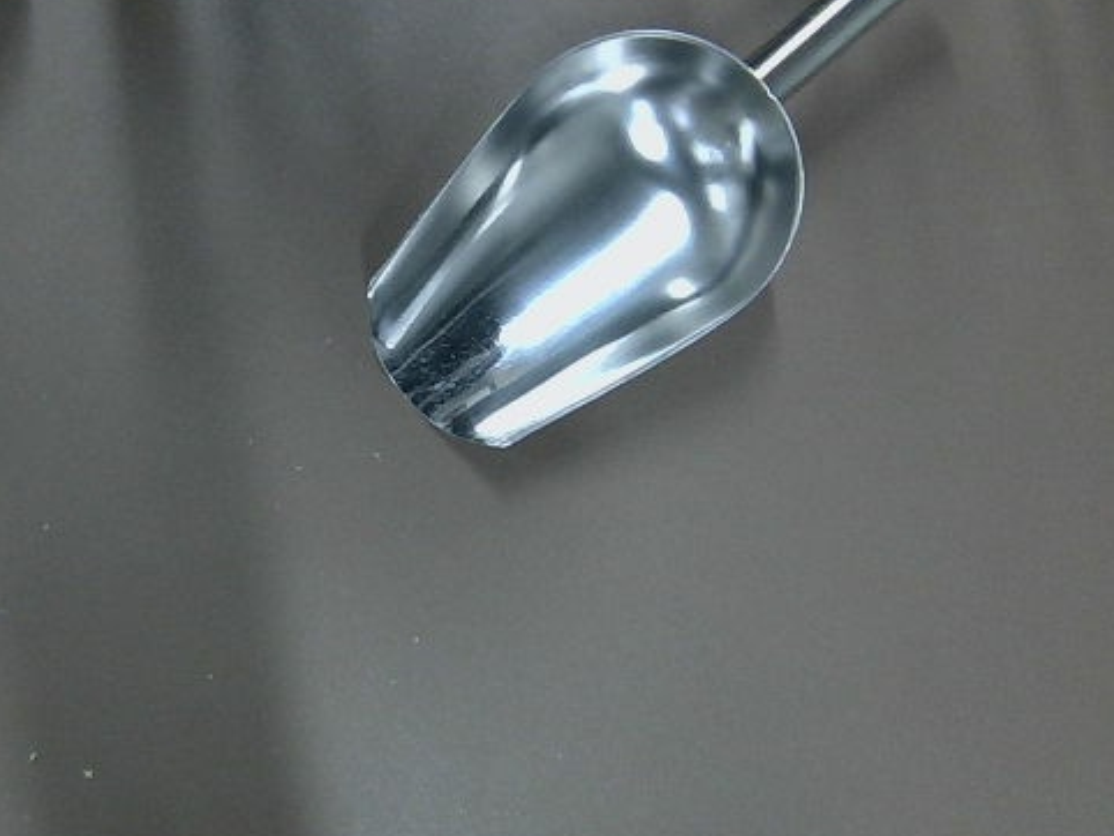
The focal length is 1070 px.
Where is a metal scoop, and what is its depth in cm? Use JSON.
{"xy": [625, 209], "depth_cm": 34.0}
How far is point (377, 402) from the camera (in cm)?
36.2
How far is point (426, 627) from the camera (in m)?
0.357
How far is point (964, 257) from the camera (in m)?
0.364
